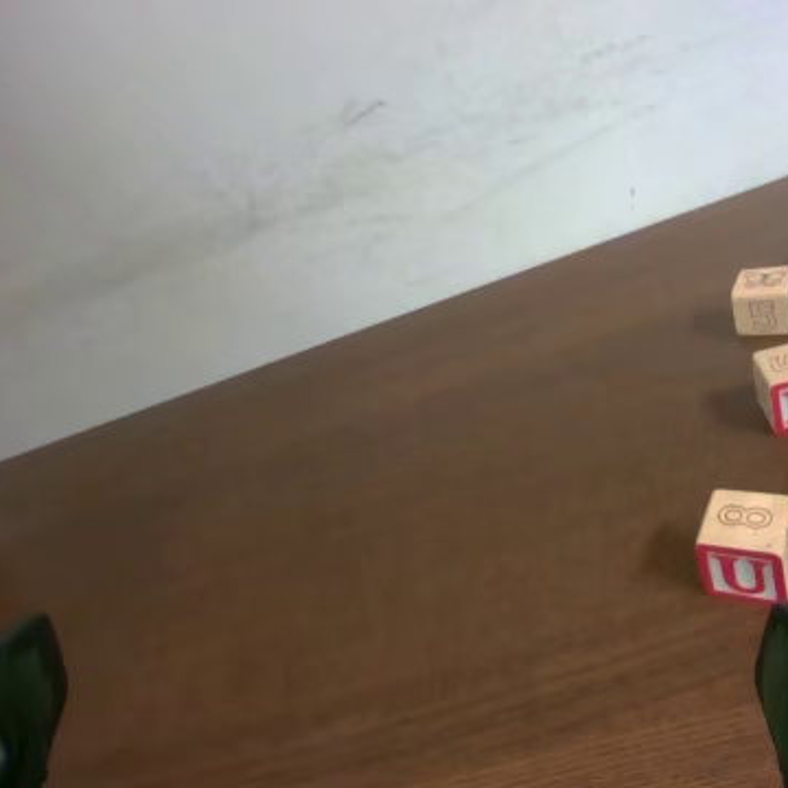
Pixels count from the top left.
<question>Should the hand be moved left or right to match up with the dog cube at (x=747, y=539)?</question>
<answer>Pretty sure it's right.</answer>
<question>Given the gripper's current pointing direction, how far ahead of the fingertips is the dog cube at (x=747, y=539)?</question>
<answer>14 centimeters ahead.</answer>
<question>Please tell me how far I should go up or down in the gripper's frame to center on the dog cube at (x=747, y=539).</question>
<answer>Move 9 centimeters down.</answer>
